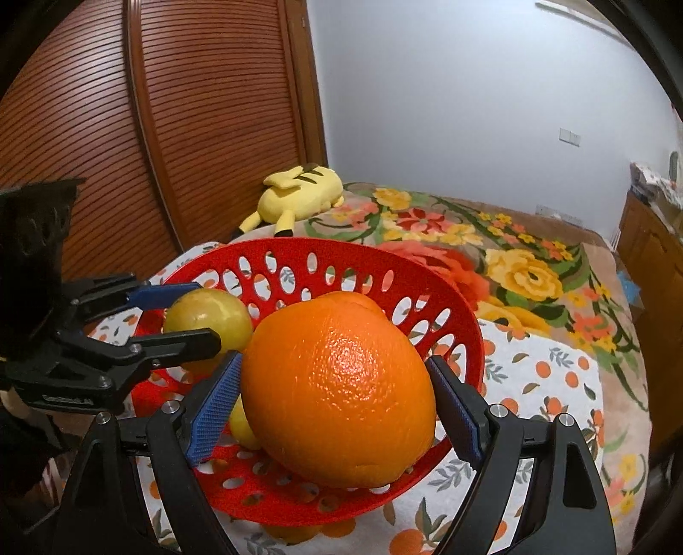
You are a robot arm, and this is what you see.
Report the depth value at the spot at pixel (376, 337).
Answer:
The camera is 9.1 centimetres from the spot at pixel (376, 337).
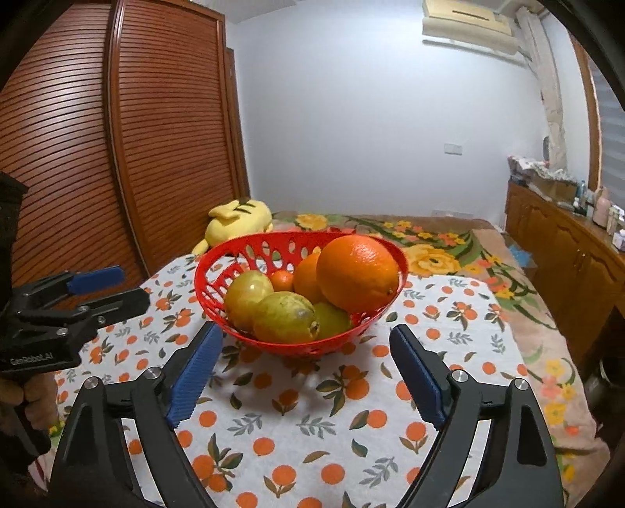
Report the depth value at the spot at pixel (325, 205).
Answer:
The camera is 227.3 centimetres from the spot at pixel (325, 205).
